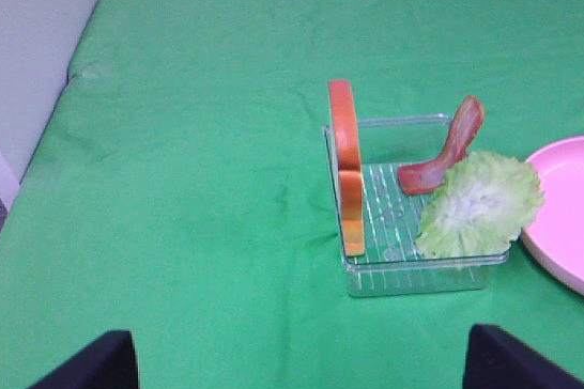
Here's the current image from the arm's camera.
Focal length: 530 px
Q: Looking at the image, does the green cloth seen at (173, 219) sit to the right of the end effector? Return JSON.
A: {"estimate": false}
